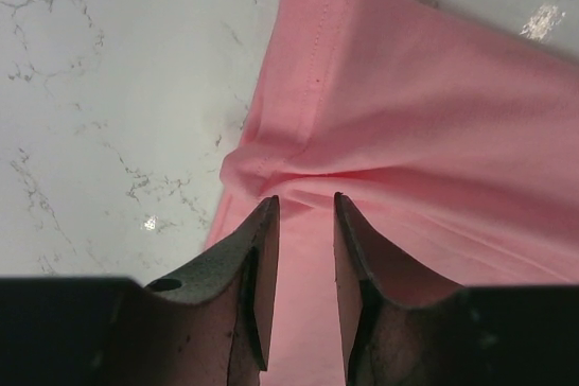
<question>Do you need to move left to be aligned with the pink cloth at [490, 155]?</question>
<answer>no</answer>
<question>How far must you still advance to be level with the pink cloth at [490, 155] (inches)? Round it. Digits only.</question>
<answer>1</answer>
